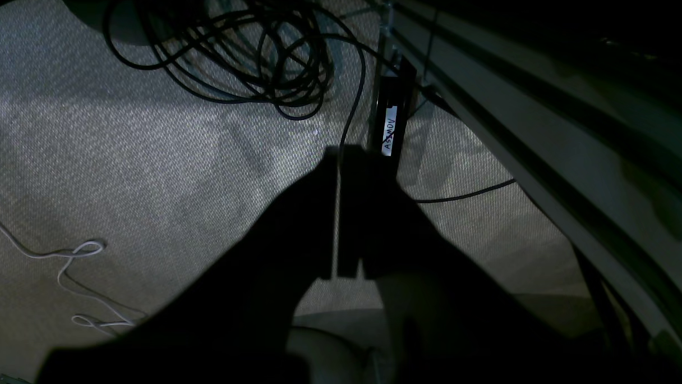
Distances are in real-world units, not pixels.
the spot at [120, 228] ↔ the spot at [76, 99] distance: 37.3 cm
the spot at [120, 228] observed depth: 87.4 cm
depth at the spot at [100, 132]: 70.3 cm
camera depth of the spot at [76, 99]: 65.9 cm
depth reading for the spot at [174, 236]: 88.8 cm
